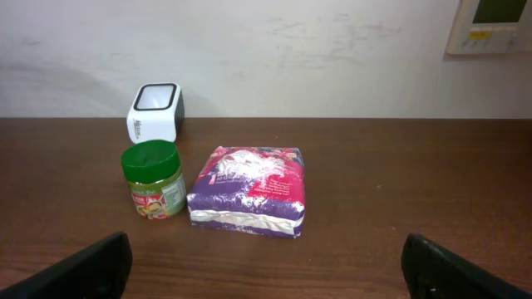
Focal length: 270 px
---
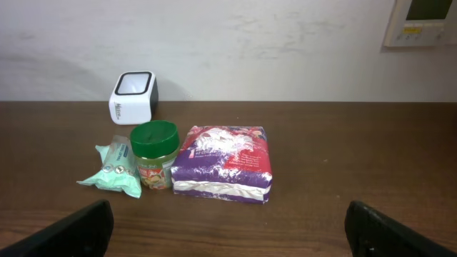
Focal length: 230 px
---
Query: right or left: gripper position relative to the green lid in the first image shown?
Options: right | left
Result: right
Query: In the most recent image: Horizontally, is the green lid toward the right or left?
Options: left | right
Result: left
